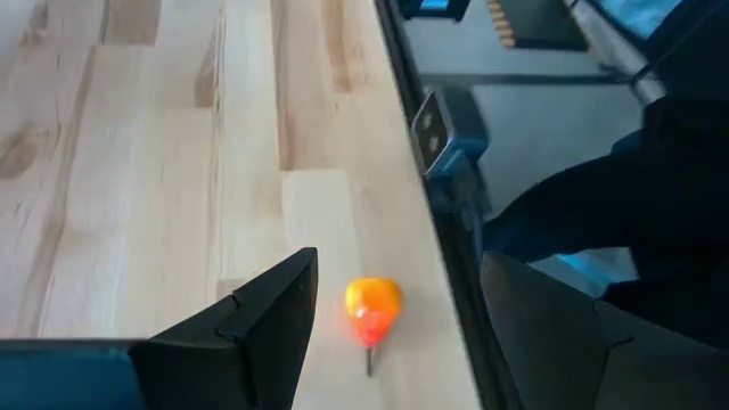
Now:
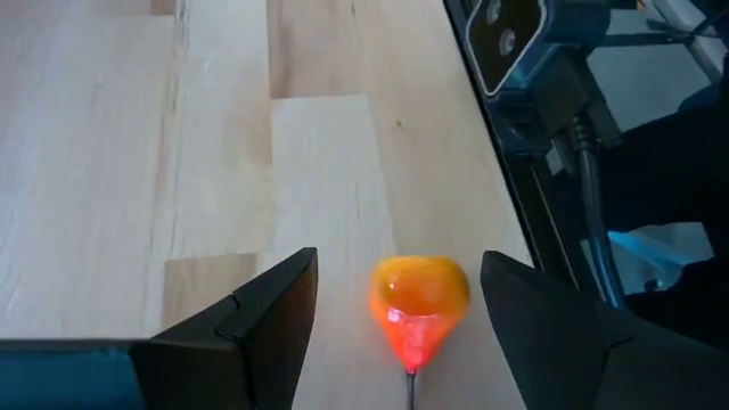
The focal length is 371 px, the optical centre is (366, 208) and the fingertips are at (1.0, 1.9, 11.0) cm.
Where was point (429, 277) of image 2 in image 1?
[379, 291]
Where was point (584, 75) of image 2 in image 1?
[475, 171]
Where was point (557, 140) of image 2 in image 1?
[463, 208]
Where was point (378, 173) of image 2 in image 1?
[352, 223]
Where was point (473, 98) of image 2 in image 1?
[417, 172]
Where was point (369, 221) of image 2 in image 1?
[346, 255]
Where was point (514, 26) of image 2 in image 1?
[438, 134]
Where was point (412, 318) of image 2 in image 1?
[370, 314]
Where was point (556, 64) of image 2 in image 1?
[461, 161]
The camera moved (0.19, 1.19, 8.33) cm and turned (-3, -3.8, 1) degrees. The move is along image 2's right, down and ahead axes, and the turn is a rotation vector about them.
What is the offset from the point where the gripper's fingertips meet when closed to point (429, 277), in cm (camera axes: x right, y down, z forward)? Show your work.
Same point in image 1: (379, 291)
Lens distortion: small
Without the rotation = (379, 291) rotated by (3, 3.8, -1) degrees = (405, 271)
Parallax in x = 405 - 429 = -24 px
Pixels from centre = 405 - 366 = 39 px
Depth = (focal length * move right - pixels from centre * move ahead) / parallax = (371 * 0.19 - 39 * 8.33) / (-24) = (70.49 - 324.87) / (-24) = -254.38 / (-24) = 10.6 cm
Right of the camera = (x - centre x) * depth / focal length = (429 - 366) * 10.6 / 371 = 1.8 cm
Down from the camera = (y - centre y) * depth / focal length = (277 - 208) * 10.6 / 371 = 2.0 cm
Offset = (right, down, depth) - fingertips = (1.8, 2.0, 10.6) - (1.0, 1.9, 11.0) = (0.8, 0.1, -0.4) cm
Would the fingertips close on that exact spot? yes
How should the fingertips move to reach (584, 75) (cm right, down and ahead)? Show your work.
Same point in image 1: (475, 171)
Lens distortion: small
Without the rotation = (475, 171) rotated by (3, 3.8, -1) degrees = (502, 148)
Parallax in x = 502 - 584 = -82 px
Pixels from centre = 502 - 366 = 136 px
Depth = (focal length * move right - pixels from centre * move ahead) / parallax = (371 * 0.19 - 136 * 8.33) / (-82) = (70.49 - 1132.88) / (-82) = -1062.39 / (-82) = 13.0 cm
Right of the camera = (x - centre x) * depth / focal length = (584 - 366) * 13.0 / 371 = 7.6 cm
Down from the camera = (y - centre y) * depth / focal length = (75 - 208) * 13.0 / 371 = -4.7 cm
Offset = (right, down, depth) - fingertips = (7.6, -4.7, 13.0) - (1.0, 1.9, 11.0) = (6.6, -6.6, 2.0) cm
Would the fingertips close on that exact spot? no
